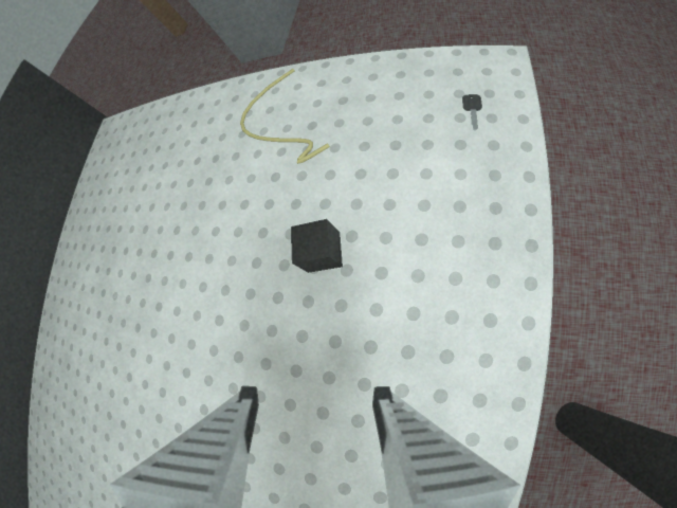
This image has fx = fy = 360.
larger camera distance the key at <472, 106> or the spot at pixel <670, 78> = spot at pixel <670, 78>
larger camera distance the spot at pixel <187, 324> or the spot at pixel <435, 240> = spot at pixel <187, 324>
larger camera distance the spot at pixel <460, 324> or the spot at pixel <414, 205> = spot at pixel <414, 205>
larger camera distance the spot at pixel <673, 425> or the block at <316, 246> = spot at pixel <673, 425>
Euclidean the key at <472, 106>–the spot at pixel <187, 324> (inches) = 18
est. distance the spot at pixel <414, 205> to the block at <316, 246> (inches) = 5
